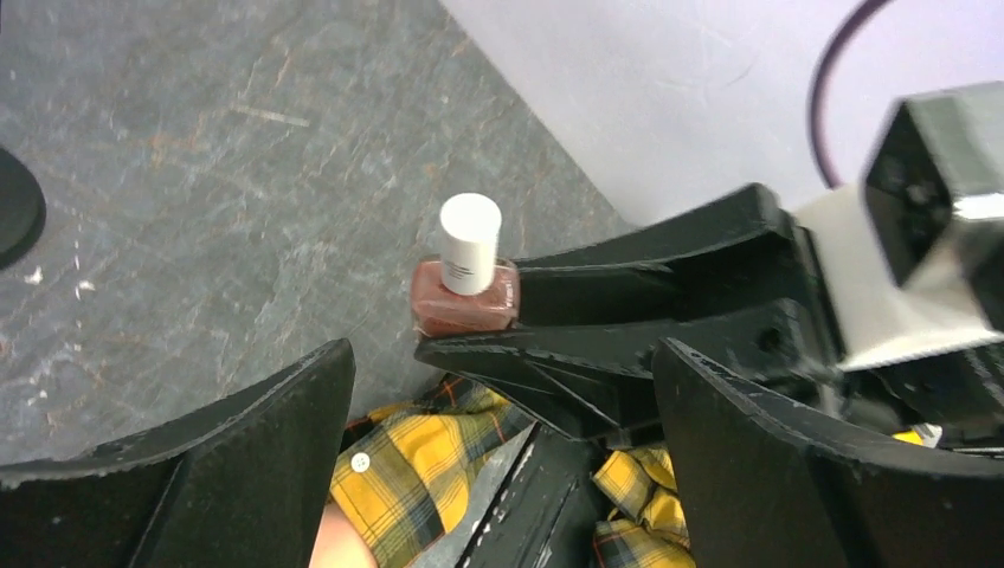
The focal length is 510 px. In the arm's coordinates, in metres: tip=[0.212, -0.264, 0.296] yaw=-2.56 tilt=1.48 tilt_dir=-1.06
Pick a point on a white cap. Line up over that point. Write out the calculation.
White cap: pixel (469, 213)
Spot straight below the gripper: (263, 501)
Gap right in the picture ≈ -0.025 m, ignoring height (the point only appears right of the landing spot because of the viewpoint)
Gap up in the picture ≈ 0.025 m
Picture right, in the arm's axes = (cos(yaw), sin(yaw)) = (cos(-2.56), sin(-2.56)) = (-0.836, -0.549)
Picture up, in the arm's axes = (-sin(yaw), cos(yaw)) = (0.549, -0.836)
Move = gap right × picture right + gap up × picture up = -0.025 × (-0.836, -0.549) + 0.025 × (0.549, -0.836) = (0.035, -0.007) m
Target = tip + move = (0.212, -0.264) + (0.035, -0.007) = (0.247, -0.271) m
Distance to move = √(0.035² + (-0.007)²) = 0.036 m
Lined up to begin with (within 0.02 m)? 0.036 ≥ 0.02, so no
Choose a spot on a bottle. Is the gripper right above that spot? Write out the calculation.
Bottle: pixel (465, 283)
Spot straight below the gripper: (263, 501)
Gap right in the picture ≈ -0.013 m, ignoring height (the point only appears right of the landing spot because of the viewpoint)
Gap up in the picture ≈ 0.018 m
Picture right, in the arm's axes = (cos(yaw), sin(yaw)) = (cos(-2.56), sin(-2.56)) = (-0.836, -0.549)
Picture up, in the arm's axes = (-sin(yaw), cos(yaw)) = (0.549, -0.836)
Move = gap right × picture right + gap up × picture up = -0.013 × (-0.836, -0.549) + 0.018 × (0.549, -0.836) = (0.021, -0.008) m
Target = tip + move = (0.212, -0.264) + (0.021, -0.008) = (0.233, -0.272) m
Distance to move = √(0.021² + (-0.008)²) = 0.022 m
Lined up (within 0.02 m)? 0.022 ≥ 0.02, so no
